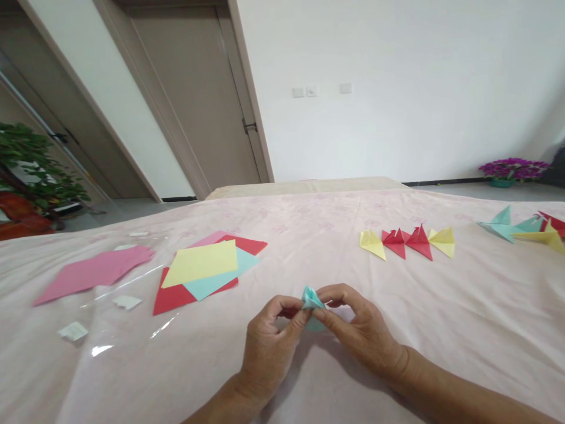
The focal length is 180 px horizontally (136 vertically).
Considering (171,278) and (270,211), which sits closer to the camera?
(171,278)

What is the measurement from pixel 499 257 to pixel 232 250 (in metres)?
0.63

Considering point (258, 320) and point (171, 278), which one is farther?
point (171, 278)

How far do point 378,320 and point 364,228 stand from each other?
0.36 meters

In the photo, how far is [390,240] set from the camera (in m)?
0.44

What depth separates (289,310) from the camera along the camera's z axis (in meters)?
0.28

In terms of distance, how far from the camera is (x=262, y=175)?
2150mm

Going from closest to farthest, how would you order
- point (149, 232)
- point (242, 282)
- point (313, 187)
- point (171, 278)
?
point (242, 282)
point (171, 278)
point (149, 232)
point (313, 187)

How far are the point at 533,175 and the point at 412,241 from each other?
2441mm

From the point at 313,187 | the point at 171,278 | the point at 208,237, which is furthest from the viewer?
the point at 313,187

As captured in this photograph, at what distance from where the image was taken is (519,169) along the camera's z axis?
1501 millimetres

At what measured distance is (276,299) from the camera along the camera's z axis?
25.5 centimetres

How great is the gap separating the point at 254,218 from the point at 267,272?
12.05 inches

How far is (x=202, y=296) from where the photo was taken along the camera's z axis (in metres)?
0.39

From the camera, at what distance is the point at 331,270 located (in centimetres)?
40.0

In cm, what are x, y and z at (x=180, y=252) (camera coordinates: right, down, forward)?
(-27.1, 14.5, 54.6)

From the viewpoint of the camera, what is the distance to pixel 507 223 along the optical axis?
0.42m

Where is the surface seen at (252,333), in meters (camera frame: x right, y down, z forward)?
(-0.034, 0.194, 0.232)

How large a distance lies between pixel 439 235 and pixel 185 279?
2.055 feet

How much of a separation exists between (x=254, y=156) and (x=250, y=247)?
1802 millimetres

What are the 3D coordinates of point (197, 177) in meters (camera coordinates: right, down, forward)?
(-0.876, -0.485, 2.070)

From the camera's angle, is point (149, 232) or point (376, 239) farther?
point (149, 232)

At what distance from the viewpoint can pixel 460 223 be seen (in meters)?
0.49
